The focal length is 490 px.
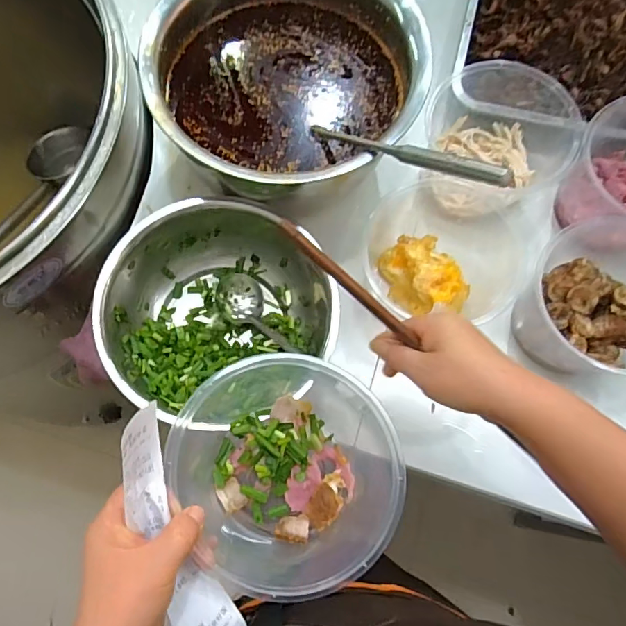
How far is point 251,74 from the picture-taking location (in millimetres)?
601

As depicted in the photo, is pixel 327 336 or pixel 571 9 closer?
pixel 327 336

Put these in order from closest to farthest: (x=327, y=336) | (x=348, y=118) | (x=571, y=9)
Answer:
(x=327, y=336), (x=348, y=118), (x=571, y=9)

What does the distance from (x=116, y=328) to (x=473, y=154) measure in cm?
48.9

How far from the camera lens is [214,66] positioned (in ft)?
1.96

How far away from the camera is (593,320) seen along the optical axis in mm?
597

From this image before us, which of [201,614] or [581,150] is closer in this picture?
[201,614]

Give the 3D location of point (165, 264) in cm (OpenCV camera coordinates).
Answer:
(-18.5, -5.9, 58.9)

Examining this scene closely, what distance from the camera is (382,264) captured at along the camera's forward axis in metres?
0.63

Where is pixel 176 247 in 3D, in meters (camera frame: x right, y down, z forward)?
(-0.169, -0.078, 0.584)

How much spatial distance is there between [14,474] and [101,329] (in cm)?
107.6

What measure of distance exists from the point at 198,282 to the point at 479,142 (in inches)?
15.91

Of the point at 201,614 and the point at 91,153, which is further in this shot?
the point at 91,153

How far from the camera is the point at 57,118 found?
1039 mm

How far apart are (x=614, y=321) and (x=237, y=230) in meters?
0.44

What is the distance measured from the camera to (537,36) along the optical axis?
738 millimetres

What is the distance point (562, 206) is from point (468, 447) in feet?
1.09

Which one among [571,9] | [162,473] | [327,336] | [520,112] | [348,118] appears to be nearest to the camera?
[162,473]

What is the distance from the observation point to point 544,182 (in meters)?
0.63

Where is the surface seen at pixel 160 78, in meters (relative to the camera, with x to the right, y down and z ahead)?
(-0.174, -0.260, 0.550)

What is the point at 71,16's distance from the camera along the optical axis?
0.96 metres

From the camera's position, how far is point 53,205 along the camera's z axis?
20.21 inches

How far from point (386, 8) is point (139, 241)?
38.2 cm
